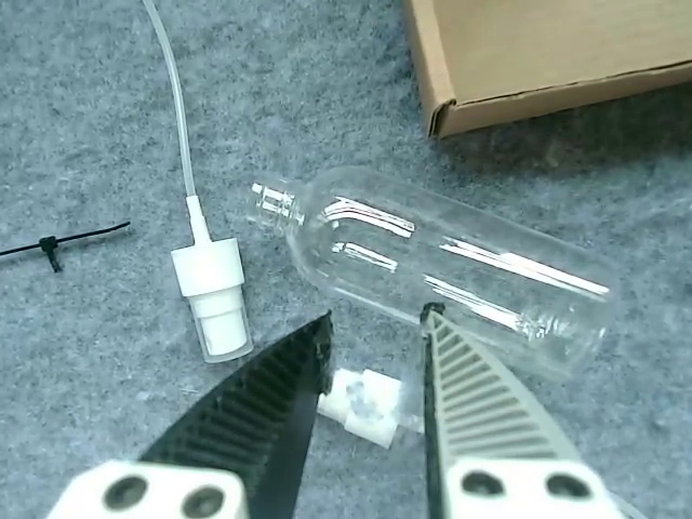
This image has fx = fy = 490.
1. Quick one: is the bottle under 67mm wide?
Yes.
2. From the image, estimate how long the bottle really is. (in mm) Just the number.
132
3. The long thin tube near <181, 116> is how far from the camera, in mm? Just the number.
180
